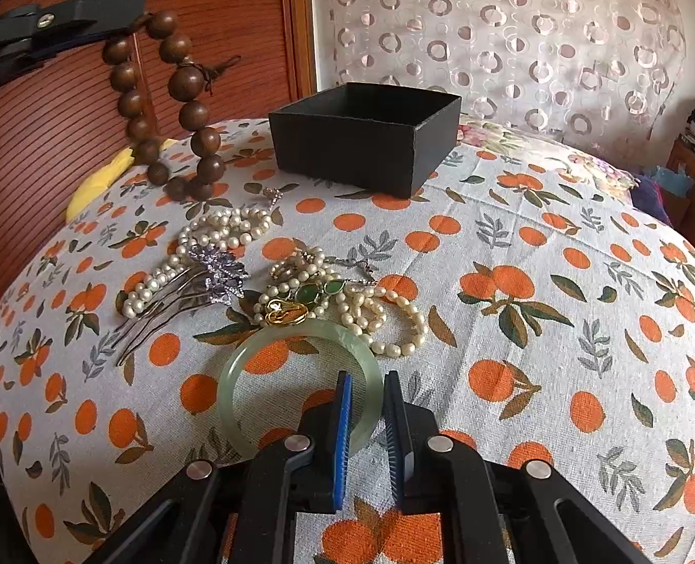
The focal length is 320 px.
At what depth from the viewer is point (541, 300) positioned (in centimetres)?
15.1

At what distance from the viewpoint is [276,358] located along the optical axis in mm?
141

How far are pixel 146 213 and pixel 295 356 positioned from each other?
225 millimetres

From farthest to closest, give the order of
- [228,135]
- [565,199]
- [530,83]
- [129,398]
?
[530,83] → [228,135] → [565,199] → [129,398]

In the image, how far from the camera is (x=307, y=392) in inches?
5.04

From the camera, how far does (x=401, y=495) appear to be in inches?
2.54

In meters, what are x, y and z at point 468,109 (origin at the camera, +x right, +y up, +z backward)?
(0.754, 1.128, -1.728)

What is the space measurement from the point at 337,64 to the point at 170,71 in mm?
1587

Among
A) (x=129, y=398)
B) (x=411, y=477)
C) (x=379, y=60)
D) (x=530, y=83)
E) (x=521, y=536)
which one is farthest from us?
(x=379, y=60)

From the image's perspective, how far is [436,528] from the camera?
0.084 meters

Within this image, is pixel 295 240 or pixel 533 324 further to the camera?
pixel 295 240

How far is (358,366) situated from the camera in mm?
135

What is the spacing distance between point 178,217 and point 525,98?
2.040 metres

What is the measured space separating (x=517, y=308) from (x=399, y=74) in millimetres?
2162

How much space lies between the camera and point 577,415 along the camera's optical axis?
0.343 ft

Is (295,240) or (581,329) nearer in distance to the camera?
(581,329)

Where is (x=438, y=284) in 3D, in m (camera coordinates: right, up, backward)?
(0.048, -0.001, -0.164)

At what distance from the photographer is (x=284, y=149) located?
0.247m

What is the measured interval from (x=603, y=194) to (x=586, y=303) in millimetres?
171

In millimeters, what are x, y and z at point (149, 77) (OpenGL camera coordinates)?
(-578, 597, -637)

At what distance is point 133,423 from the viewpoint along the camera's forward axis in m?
0.118

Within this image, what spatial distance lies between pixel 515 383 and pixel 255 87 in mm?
1293

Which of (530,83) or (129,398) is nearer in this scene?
(129,398)
